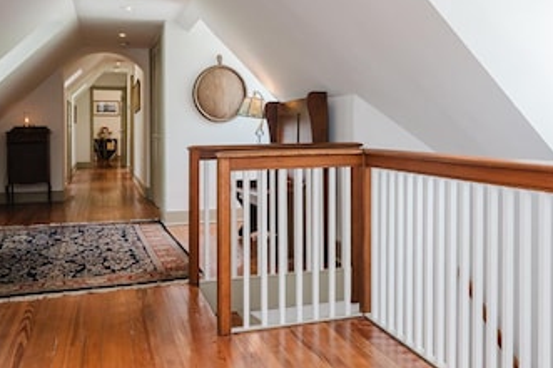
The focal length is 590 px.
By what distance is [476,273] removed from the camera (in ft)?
7.76

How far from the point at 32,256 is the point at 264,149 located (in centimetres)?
281

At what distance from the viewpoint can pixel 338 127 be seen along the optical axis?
15.8ft

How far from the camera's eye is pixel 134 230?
6237mm

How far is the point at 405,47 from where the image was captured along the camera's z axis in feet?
10.5

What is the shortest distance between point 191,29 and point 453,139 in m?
3.79

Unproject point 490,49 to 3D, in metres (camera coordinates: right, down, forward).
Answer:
(1.06, -0.66, 2.81)

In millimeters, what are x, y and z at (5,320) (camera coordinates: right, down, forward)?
(-1455, 727, 3378)

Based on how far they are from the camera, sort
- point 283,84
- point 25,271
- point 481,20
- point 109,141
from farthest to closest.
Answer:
point 109,141, point 283,84, point 25,271, point 481,20

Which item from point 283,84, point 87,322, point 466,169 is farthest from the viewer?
point 283,84

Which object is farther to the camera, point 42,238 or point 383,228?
point 42,238

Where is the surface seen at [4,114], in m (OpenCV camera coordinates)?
(-3.75, -0.98, 8.41)

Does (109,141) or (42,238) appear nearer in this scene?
(42,238)

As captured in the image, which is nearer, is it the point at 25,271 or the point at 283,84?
the point at 25,271

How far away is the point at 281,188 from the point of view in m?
3.16

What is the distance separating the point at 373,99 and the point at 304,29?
722mm

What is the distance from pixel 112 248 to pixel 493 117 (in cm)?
352

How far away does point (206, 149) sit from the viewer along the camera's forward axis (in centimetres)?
391

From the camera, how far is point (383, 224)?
10.0 feet

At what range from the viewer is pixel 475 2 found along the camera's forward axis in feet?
9.07

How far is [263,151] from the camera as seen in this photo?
301cm

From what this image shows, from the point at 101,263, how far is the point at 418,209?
2899mm

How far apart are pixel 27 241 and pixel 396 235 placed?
392 centimetres
